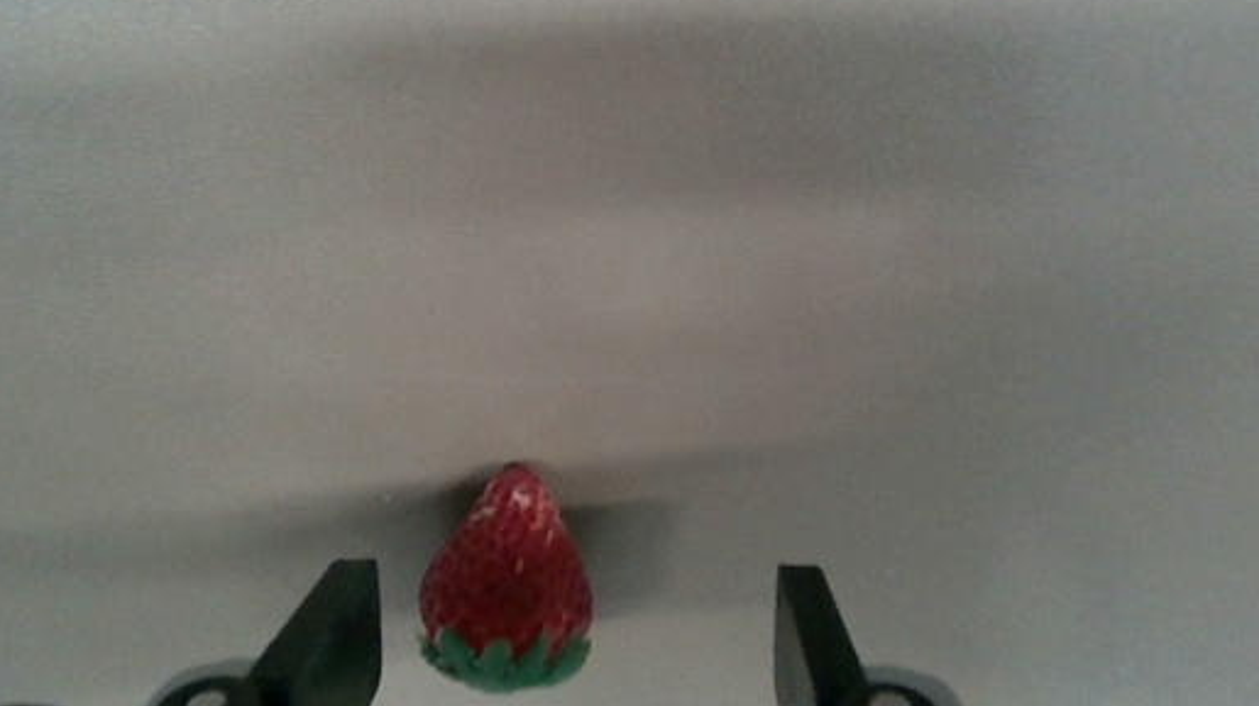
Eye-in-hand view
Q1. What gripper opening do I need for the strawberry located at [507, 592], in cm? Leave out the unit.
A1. 2.8

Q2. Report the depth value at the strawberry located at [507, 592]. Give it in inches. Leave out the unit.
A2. 6.2

